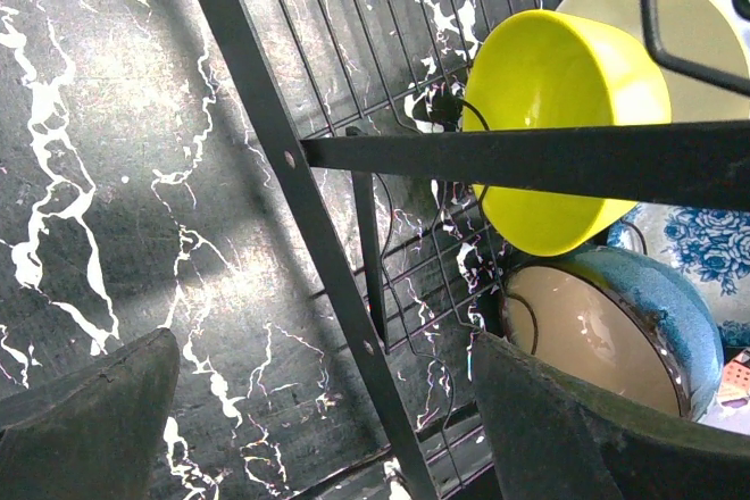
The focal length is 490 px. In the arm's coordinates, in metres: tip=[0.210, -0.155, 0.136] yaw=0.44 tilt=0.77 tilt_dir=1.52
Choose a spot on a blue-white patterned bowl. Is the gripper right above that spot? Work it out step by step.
Blue-white patterned bowl: pixel (746, 256)
Going straight down, the gripper lands at: (231, 265)
Gap right in the image ≈ 0.328 m
Gap up in the image ≈ -0.006 m
Image right, in the arm's axes = (cos(yaw), sin(yaw)) = (cos(0.44), sin(0.44)) = (0.905, 0.426)
Image up, in the arm's axes = (-sin(yaw), cos(yaw)) = (-0.426, 0.905)
Move = gap right × image right + gap up × image up = 0.328 × (0.905, 0.426) + (-0.006) × (-0.426, 0.905) = (0.299, 0.134) m
New position = tip + move = (0.210, -0.155) + (0.299, 0.134) = (0.509, -0.021) m
Distance to move = √(0.299² + 0.134²) = 0.328 m
Lined up (within 0.02 m)? 0.328 ≥ 0.02, so no
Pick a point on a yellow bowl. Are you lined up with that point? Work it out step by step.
Yellow bowl: pixel (565, 73)
Going straight down, the gripper lands at: (231, 265)
Gap right in the image ≈ 0.161 m
Gap up in the image ≈ 0.098 m
Image right, in the arm's axes = (cos(yaw), sin(yaw)) = (cos(0.44), sin(0.44)) = (0.905, 0.426)
Image up, in the arm's axes = (-sin(yaw), cos(yaw)) = (-0.426, 0.905)
Move = gap right × image right + gap up × image up = 0.161 × (0.905, 0.426) + 0.098 × (-0.426, 0.905) = (0.104, 0.157) m
New position = tip + move = (0.210, -0.155) + (0.104, 0.157) = (0.314, 0.002) m
Distance to move = √(0.104² + 0.157²) = 0.188 m
Lined up (within 0.02 m)? 0.188 ≥ 0.02, so no
